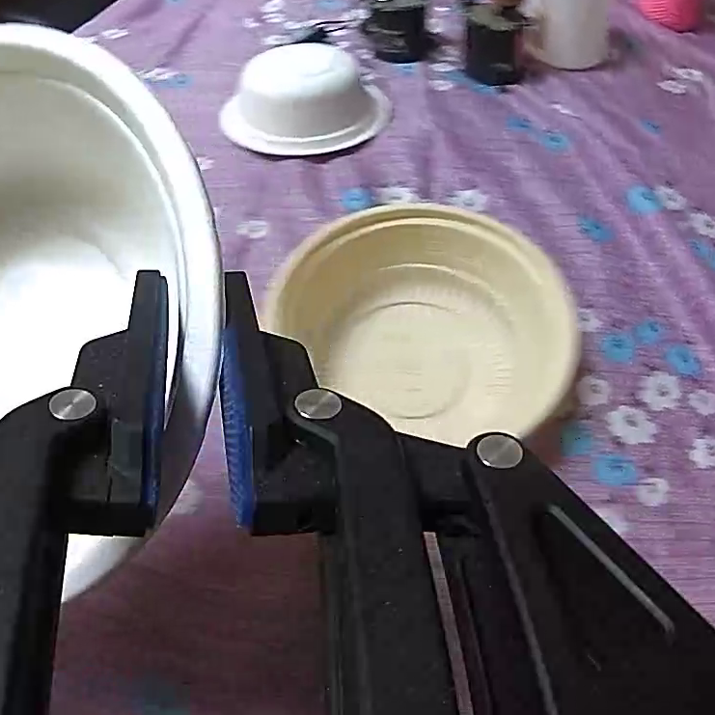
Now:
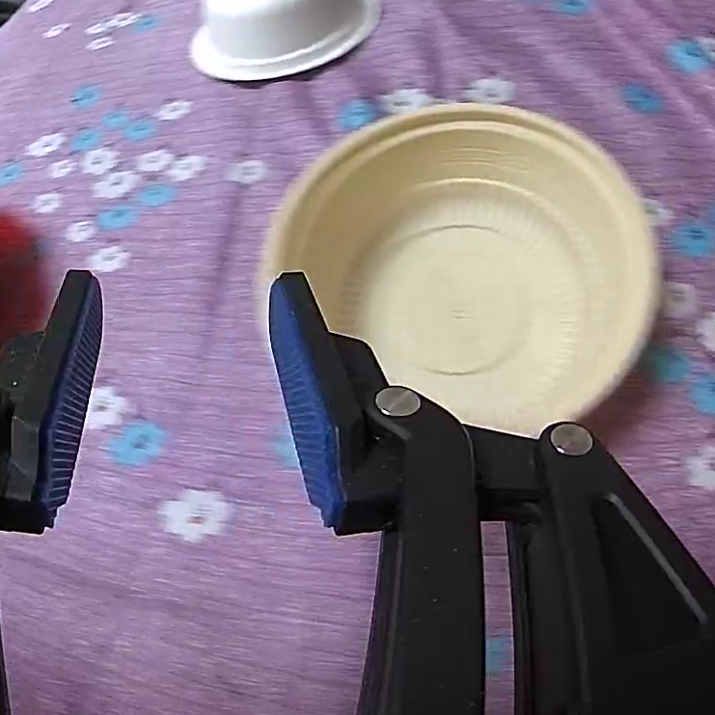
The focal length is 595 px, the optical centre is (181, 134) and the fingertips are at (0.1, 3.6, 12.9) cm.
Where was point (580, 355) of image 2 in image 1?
[502, 418]
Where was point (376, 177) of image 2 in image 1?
[362, 252]
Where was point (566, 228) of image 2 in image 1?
[510, 319]
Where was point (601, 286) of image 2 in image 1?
[529, 369]
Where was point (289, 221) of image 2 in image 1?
[285, 276]
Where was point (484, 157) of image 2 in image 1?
[453, 252]
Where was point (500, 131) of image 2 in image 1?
[470, 233]
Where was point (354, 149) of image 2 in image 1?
[348, 226]
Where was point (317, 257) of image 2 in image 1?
[305, 309]
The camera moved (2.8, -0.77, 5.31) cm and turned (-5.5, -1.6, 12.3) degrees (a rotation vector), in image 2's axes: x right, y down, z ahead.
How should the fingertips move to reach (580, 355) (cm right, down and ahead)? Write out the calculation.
Same point in image 1: (502, 418)
Lens distortion: large, but it mostly cancels out here
Corrected for the turn = (502, 418) rotated by (5.5, 1.6, -12.3) degrees = (559, 281)
Disparity in y = 281 − 355 = -74 px
Pixels from centre = 281 − 134 = 147 px
Depth = (focal length × move down − pixels from centre × move ahead) ÷ disparity = (595 × (-0.77) − 147 × 5.31) ÷ (-74) = (-458.15 − 780.57) ÷ (-74) = -1238.72 ÷ (-74) = 16.7 cm
Right of the camera ≈ 14.3 cm
Down from the camera ≈ 8.0 cm
From the fingertips = (right, down, depth) − fingertips = (14.3, 8.0, 16.7) − (0.1, 3.6, 12.9) = (14.2, 4.4, 3.8) cm
Between the fingers? no
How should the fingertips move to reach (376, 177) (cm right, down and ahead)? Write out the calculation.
Same point in image 1: (362, 252)
Lens distortion: too large to triangulate
Depth by eye ≈ 24.2 cm
Right of the camera ≈ 8.3 cm
Down from the camera ≈ 1.8 cm
From the fingertips = (right, down, depth) − fingertips = (8.3, 1.8, 24.2) − (0.1, 3.6, 12.9) = (8.2, -1.8, 11.3) cm
Between the fingers? no
